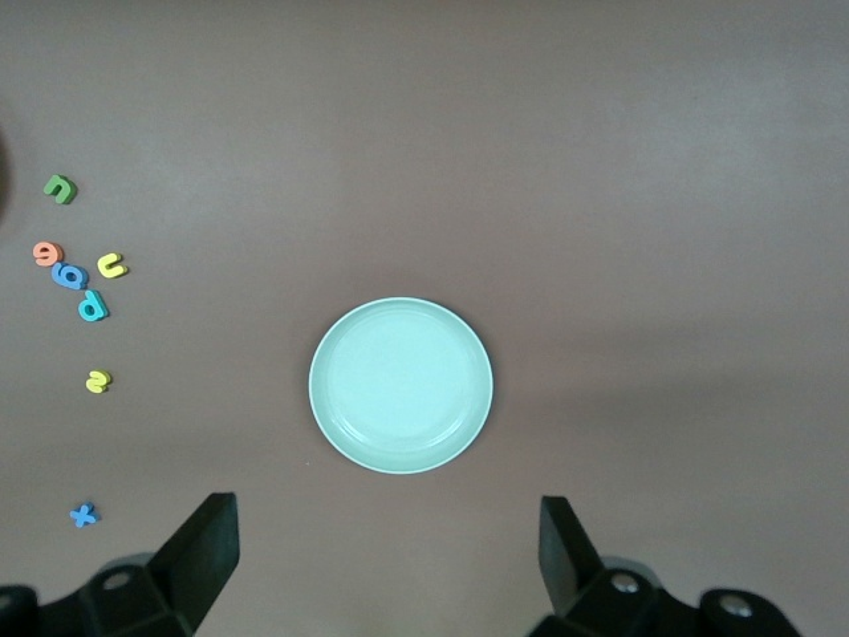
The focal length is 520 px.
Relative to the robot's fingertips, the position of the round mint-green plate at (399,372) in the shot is higher.
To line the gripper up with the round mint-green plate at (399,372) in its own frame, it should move 1 inch left and 2 inches down.
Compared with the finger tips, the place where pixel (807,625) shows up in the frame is lower.
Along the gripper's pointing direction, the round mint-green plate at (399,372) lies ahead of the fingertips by 16 inches.
